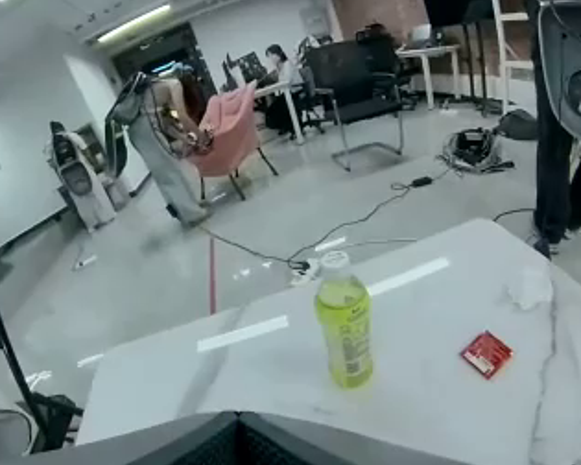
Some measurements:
- Estimate, in the real 3D scene, the distance from the spot at pixel (323, 392) to the bottle located at (345, 323).
[A] 9.2 in
[B] 6.3 in
- B
- does the spot at pixel (320, 23) sit closer to the lens than the spot at pixel (238, 137) does
[A] Yes
[B] No
- B
- The spot at pixel (355, 312) and the spot at pixel (369, 222): which of them is farther from the lens?
[A] the spot at pixel (355, 312)
[B] the spot at pixel (369, 222)
- B
- Estimate the real-world distance between the spot at pixel (238, 137) and the spot at pixel (320, 23).
[A] 359.5 in
[B] 196.8 in
- B
